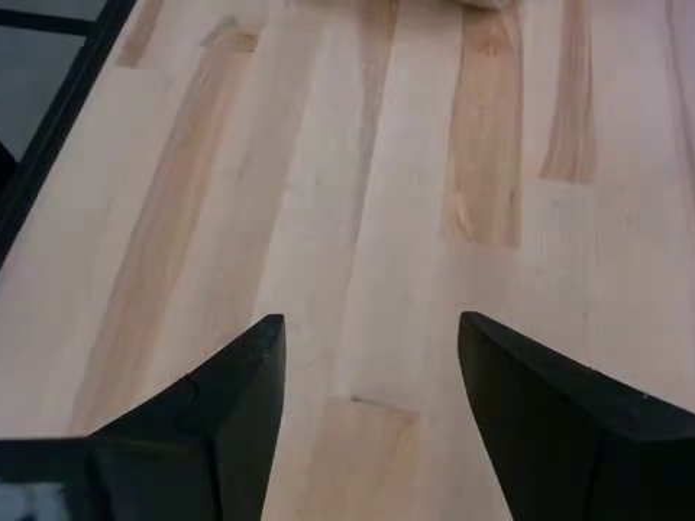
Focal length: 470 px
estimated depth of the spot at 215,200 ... 0.266 meters.
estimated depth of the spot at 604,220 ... 0.263 meters.
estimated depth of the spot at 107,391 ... 0.223 meters.
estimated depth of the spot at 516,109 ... 0.294 meters.
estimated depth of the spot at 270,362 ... 0.087 meters.
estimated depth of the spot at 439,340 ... 0.235 meters.
